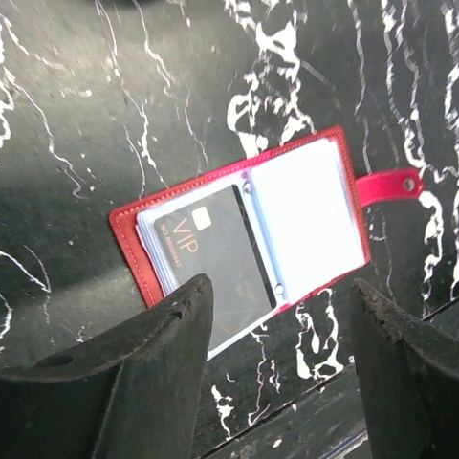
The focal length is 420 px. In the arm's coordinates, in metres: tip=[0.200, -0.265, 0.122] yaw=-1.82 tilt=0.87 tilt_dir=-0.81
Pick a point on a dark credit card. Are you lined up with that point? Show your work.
Dark credit card: at (207, 236)
Going straight down, the gripper lands at: (190, 240)
Offset right in the image: about 0.010 m
Offset up in the image: about 0.001 m
Image right, in the arm's axes = (cos(yaw), sin(yaw)) = (cos(-1.82), sin(-1.82)) = (-0.247, -0.969)
Image up, in the arm's axes = (-sin(yaw), cos(yaw)) = (0.969, -0.247)
Move = offset right * image right + offset up * image up = 0.010 * (-0.247, -0.969) + 0.001 * (0.969, -0.247) = (-0.002, -0.010) m
New position = tip + move = (0.200, -0.265) + (-0.002, -0.010) = (0.198, -0.275) m
Distance to move = sqrt((-0.002)^2 + (-0.010)^2) = 0.010 m
Lined up (within 0.02 m)? 0.010 < 0.02, so yes
